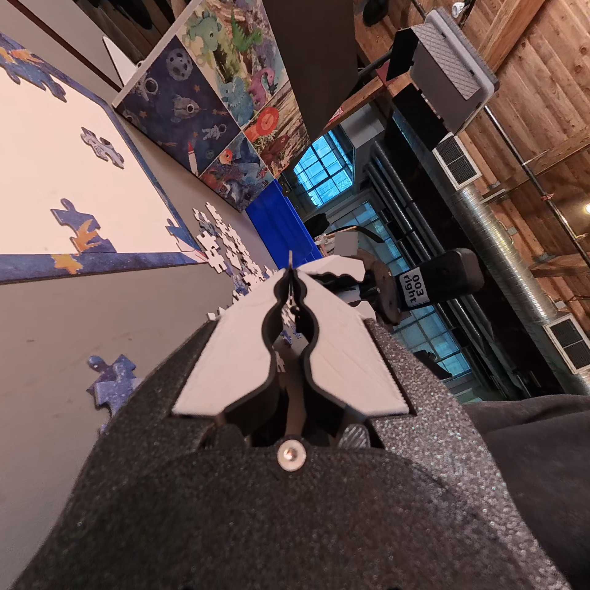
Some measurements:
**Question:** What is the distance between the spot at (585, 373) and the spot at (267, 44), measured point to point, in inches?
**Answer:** Approximately 186.2 in.

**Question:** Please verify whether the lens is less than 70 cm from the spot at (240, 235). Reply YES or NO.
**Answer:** YES.

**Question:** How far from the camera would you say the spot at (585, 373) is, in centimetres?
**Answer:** Approximately 306.4 cm.

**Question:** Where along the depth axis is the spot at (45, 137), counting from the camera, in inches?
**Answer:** Approximately 7.1 in.

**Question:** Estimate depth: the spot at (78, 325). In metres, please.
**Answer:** Approximately 0.132 m.

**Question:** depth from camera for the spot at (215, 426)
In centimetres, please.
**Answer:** Approximately 6.1 cm.

